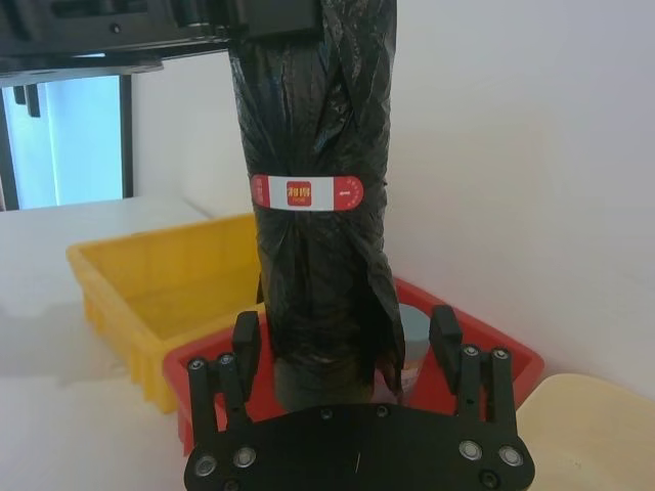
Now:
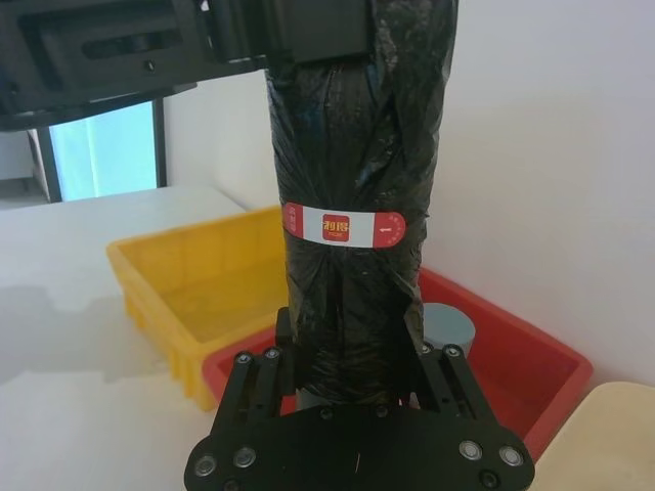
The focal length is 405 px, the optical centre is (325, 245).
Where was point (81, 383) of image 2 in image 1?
[33, 388]
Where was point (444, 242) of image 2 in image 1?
[406, 247]
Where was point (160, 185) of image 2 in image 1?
[125, 196]
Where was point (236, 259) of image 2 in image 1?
[202, 265]
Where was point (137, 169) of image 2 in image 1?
[102, 180]
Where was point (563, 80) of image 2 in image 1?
[510, 92]
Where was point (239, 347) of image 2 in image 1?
[201, 344]
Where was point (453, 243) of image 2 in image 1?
[415, 248]
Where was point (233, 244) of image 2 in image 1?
[199, 251]
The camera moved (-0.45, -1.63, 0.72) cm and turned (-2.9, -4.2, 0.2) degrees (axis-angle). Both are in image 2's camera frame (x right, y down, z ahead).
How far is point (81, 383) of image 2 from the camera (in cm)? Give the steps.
Match in image 1: (33, 388)
Lens distortion: small
Without the rotation = (33, 388) rotated by (2.9, 4.2, -0.2) degrees = (80, 360)
Parallax in y = 360 - 383 = -23 px
Pixels from centre = 360 - 245 = 115 px
Depth = (focal length · move down - pixels from centre · move ahead) / parallax = (405 · (-1.63) - 115 · 0.72) / (-23) = (-660.15 - 82.8) / (-23) = -742.95 / (-23) = 32.3 cm
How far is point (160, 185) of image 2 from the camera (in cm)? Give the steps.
Match in image 1: (125, 196)
Lens distortion: small
Without the rotation = (125, 196) rotated by (2.9, 4.2, -0.2) degrees = (159, 178)
Parallax in y = 178 - 185 = -7 px, too small to triangulate
Depth ≈ 87.3 cm
